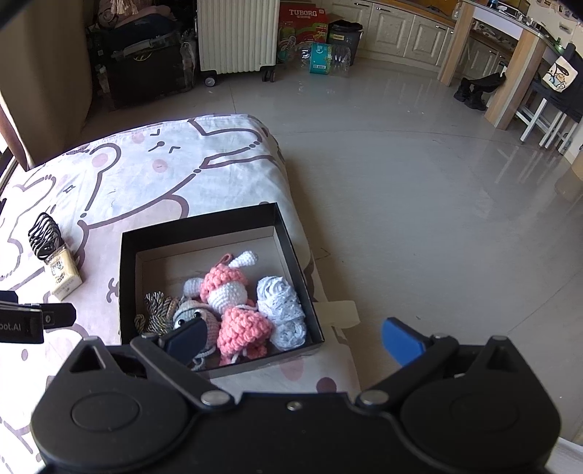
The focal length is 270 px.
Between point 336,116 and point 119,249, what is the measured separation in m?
0.893

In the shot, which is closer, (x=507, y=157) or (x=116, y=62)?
(x=116, y=62)

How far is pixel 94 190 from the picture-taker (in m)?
0.409

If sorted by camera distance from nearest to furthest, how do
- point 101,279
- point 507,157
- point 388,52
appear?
point 101,279, point 507,157, point 388,52

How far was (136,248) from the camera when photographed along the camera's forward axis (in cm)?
30.6

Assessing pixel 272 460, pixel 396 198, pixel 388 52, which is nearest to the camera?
pixel 272 460

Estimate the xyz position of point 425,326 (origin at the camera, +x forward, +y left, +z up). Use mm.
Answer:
(514, -271, -155)

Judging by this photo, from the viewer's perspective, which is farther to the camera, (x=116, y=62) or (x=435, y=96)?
(x=435, y=96)

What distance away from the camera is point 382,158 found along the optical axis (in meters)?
0.813

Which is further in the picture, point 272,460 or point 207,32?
point 207,32

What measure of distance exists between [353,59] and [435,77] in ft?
2.290

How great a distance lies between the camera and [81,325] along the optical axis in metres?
0.278

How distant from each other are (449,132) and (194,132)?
3.562 ft

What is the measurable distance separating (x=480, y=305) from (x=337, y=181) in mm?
503

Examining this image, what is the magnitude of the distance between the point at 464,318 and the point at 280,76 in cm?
127.9

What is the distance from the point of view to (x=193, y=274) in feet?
1.106

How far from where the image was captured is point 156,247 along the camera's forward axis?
12.71 inches

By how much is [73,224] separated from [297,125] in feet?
2.495

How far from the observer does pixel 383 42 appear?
55.39 inches

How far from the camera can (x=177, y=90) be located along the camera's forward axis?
3.169 feet

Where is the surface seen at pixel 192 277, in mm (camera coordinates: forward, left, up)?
(335, 136, -31)

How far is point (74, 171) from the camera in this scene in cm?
43.7

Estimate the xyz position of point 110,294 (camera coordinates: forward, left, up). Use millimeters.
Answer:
(308, 258, -57)
